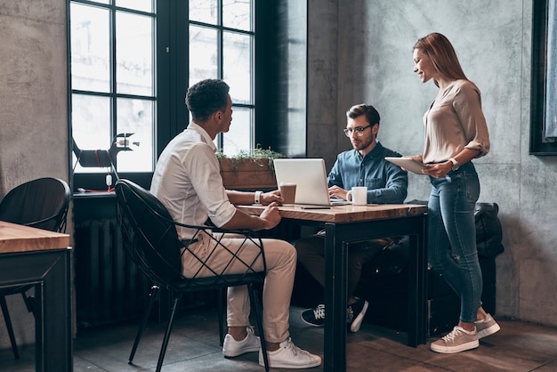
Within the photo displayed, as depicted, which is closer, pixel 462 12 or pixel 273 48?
pixel 462 12

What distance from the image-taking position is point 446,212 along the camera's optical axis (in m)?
3.16

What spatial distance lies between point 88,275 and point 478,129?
226 cm

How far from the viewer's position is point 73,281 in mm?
3445

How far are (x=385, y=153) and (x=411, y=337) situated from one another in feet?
3.45

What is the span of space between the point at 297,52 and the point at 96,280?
2.18 m

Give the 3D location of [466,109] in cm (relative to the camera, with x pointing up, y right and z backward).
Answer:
(38, 94, -310)

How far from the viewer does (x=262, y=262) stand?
280 cm

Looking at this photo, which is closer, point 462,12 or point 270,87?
point 462,12

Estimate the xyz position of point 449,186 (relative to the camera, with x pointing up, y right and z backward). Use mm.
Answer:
(-2, 868, -3152)

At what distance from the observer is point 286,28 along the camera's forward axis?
4.66 meters

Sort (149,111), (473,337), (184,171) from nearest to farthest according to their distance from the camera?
(184,171) → (473,337) → (149,111)

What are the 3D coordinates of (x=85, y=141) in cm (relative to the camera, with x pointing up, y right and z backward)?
(27, -115, -371)

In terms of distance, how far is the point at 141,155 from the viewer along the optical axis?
4.00m

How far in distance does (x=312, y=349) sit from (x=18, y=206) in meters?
1.65

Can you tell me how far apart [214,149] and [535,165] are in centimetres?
202

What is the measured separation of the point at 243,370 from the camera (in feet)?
9.49

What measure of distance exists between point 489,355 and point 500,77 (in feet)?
5.60

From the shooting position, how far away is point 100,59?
376 centimetres

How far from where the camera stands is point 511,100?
12.4ft

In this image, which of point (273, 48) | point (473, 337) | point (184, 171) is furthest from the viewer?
point (273, 48)

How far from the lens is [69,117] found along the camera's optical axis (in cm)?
337
